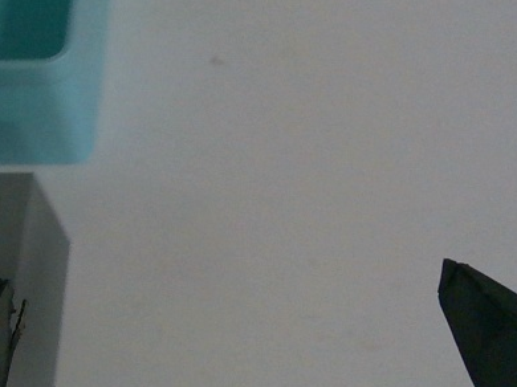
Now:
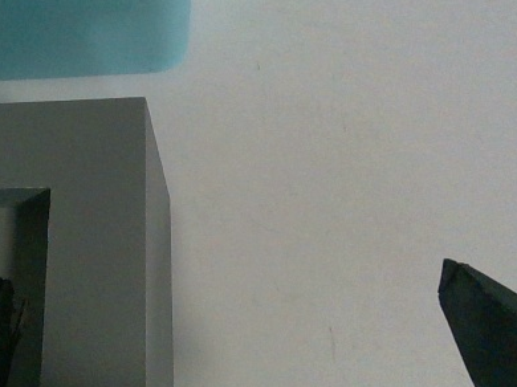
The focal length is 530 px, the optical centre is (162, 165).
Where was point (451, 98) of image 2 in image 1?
[253, 187]
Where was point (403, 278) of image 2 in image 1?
[208, 296]
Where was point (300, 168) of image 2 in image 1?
[153, 227]
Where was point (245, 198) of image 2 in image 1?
[117, 244]
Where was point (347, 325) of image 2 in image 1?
[170, 323]
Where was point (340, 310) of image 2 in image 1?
[166, 314]
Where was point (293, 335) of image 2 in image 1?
[136, 329]
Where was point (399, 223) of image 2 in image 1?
[210, 262]
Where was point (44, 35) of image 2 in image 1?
out of view
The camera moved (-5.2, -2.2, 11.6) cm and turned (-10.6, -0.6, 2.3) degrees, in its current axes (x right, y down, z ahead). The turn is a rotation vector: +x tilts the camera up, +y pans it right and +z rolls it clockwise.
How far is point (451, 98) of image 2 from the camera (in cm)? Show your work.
Match in image 1: (253, 187)
Lens distortion: small
Without the rotation = (253, 187) rotated by (10.6, 0.6, -2.3) degrees = (259, 85)
Shift in x = 259 - 451 = -192 px
Pixels from centre = 259 - 162 = 97 px
Depth = (focal length * move right - pixels from centre * move ahead) / shift = (530 * (-5.2) - 97 * 11.6) / (-192) = (-2756 - 1125.2) / (-192) = -3881.2 / (-192) = 20.2 cm
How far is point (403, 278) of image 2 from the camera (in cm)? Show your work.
Match in image 1: (208, 296)
Lens distortion: small
Without the rotation = (208, 296) rotated by (10.6, 0.6, -2.3) degrees = (215, 194)
Shift in x = 215 - 403 = -188 px
Pixels from centre = 215 - 162 = 53 px
Depth = (focal length * move right - pixels from centre * move ahead) / shift = (530 * (-5.2) - 53 * 11.6) / (-188) = (-2756 - 614.8) / (-188) = -3370.8 / (-188) = 17.9 cm
